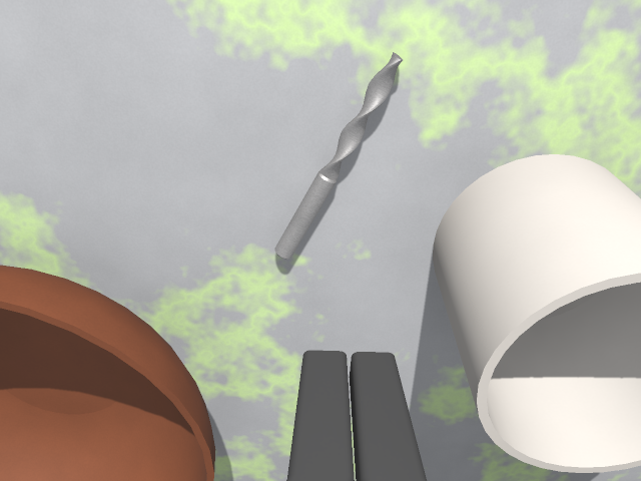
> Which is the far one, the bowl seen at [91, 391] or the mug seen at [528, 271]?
The bowl
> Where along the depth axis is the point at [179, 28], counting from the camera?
17.5 cm
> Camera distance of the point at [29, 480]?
27.2 cm
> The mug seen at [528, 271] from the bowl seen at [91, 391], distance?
21.9 cm
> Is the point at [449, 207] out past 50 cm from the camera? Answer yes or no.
No
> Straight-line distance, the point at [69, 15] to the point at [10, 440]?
21.9 cm
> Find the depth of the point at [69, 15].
17.3 cm
